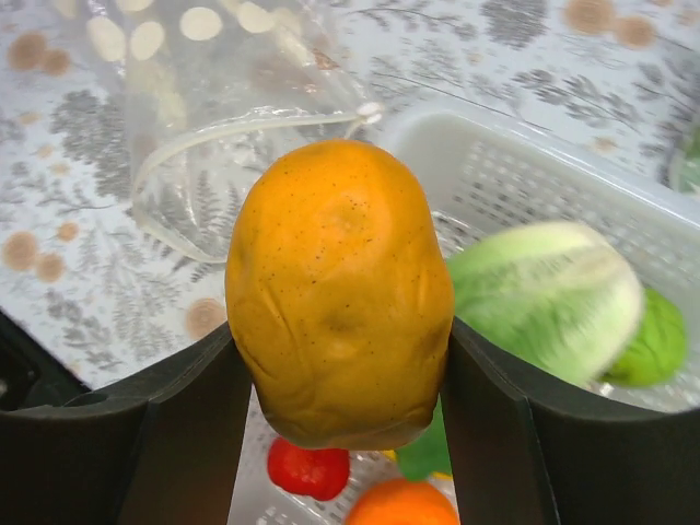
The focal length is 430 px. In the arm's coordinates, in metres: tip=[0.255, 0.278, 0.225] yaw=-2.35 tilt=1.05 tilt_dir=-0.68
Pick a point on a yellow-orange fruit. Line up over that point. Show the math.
Yellow-orange fruit: at (338, 295)
Where the gripper would land: (346, 322)
Gap right in the picture ≈ 0.007 m
Gap up in the picture ≈ 0.004 m
Picture right, in the arm's axes = (cos(yaw), sin(yaw)) = (cos(-2.35), sin(-2.35)) = (-0.703, -0.711)
Picture up, in the arm's axes = (-sin(yaw), cos(yaw)) = (0.711, -0.703)
Move = gap right × picture right + gap up × picture up = 0.007 × (-0.703, -0.711) + 0.004 × (0.711, -0.703) = (-0.002, -0.008) m
Target = tip + move = (0.255, 0.278) + (-0.002, -0.008) = (0.253, 0.270) m
Distance to move = √((-0.002)² + (-0.008)²) = 0.008 m
Lined up to begin with (within 0.02 m)? 0.008 < 0.02, so yes
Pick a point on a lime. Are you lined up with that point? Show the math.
Lime: at (656, 339)
Where the gripper would land: (346, 322)
Gap right in the picture ≈ 0.160 m
Gap up in the picture ≈ -0.005 m
Picture right, in the arm's axes = (cos(yaw), sin(yaw)) = (cos(-2.35), sin(-2.35)) = (-0.703, -0.711)
Picture up, in the arm's axes = (-sin(yaw), cos(yaw)) = (0.711, -0.703)
Move = gap right × picture right + gap up × picture up = 0.160 × (-0.703, -0.711) + (-0.005) × (0.711, -0.703) = (-0.116, -0.110) m
Target = tip + move = (0.255, 0.278) + (-0.116, -0.110) = (0.139, 0.168) m
Distance to move = √((-0.116)² + (-0.110)²) = 0.160 m
Lined up (within 0.02 m)? 0.160 ≥ 0.02, so no
